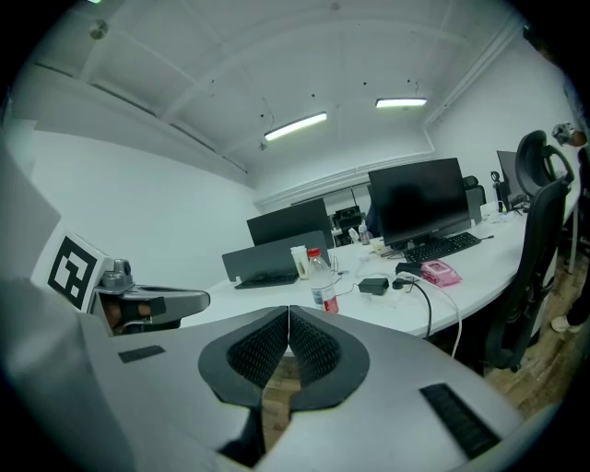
Roughly how far is the spot at (294, 156) from the spot at (302, 206) in the actual scene, in centimetres? A rough figure will do. Say it as you would aloud. Answer: Two hundred ninety-five centimetres.
Say which is more distant from the camera: the spot at (294, 156) or the spot at (233, 241). Answer: The spot at (294, 156).
Find the difference in distance from the camera, the spot at (186, 220) versus the spot at (407, 300). Report lengths in centimetres. A rough figure will do. Say it as you would aloud. Answer: One hundred twenty-seven centimetres.
Work out how much farther the spot at (215, 261) lies from the camera than the spot at (302, 206) does. Report lengths in centimetres. A rough figure will do. Say it as you would aloud. Answer: Ninety-five centimetres.
What depth would a depth sensor at the camera report for the spot at (371, 159), in centimetres? A rough figure will do. Say it as you would aloud. Answer: Two hundred eighty-two centimetres.
Estimate the true distance between the spot at (371, 159) and the spot at (186, 220). Report lengths in centimetres. A rough figure will do. Say it as you would aloud. Answer: Three hundred eighty-seven centimetres.
